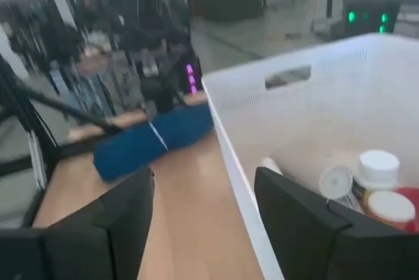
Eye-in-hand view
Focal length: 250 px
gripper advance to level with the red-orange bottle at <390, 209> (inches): 6.6
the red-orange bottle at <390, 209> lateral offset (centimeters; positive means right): 25.5
